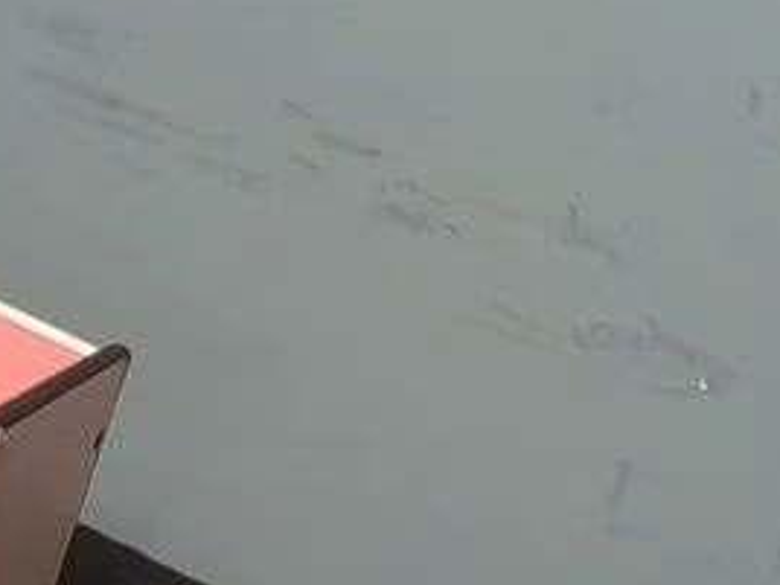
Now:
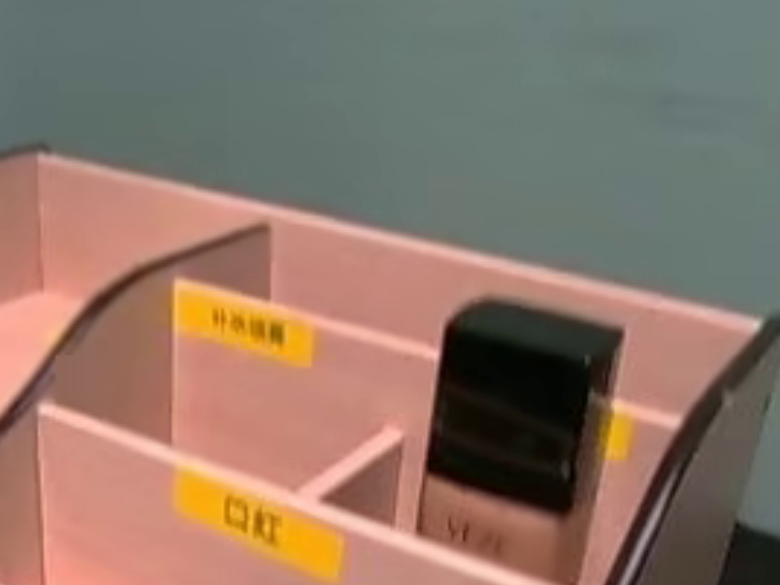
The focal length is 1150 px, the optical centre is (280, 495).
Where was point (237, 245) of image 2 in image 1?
out of view
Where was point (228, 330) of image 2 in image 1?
out of view
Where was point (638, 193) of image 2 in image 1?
[73, 189]
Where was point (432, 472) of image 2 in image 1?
out of view
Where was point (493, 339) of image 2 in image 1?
out of view
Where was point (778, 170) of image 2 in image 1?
[208, 195]
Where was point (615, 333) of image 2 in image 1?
out of view
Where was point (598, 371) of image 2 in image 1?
out of view
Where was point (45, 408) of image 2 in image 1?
out of view
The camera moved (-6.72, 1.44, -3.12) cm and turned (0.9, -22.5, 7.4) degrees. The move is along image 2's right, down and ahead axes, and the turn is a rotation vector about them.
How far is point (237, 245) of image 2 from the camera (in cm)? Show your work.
Same point in image 1: out of view, so can't triangulate
Estimated depth ≈ 36.8 cm
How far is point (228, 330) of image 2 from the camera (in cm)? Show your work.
Same point in image 1: out of view, so can't triangulate
Estimated depth ≈ 34.0 cm
